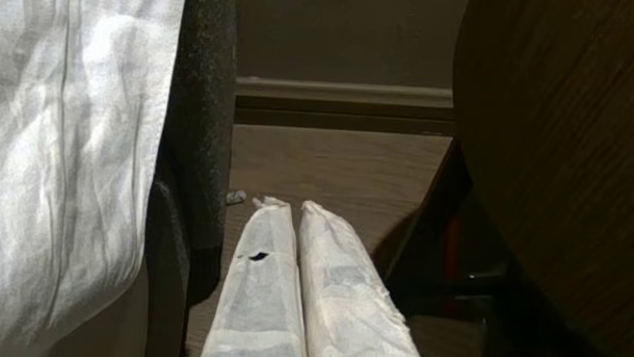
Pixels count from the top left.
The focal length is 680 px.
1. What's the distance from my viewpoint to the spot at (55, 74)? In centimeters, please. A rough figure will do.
About 21 centimeters
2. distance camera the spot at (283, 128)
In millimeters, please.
About 932 millimeters
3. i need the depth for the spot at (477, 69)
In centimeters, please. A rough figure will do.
About 38 centimeters
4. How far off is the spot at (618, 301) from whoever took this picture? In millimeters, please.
About 307 millimeters
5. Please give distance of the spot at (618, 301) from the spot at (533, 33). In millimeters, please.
About 121 millimeters
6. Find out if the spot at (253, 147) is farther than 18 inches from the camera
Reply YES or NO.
YES
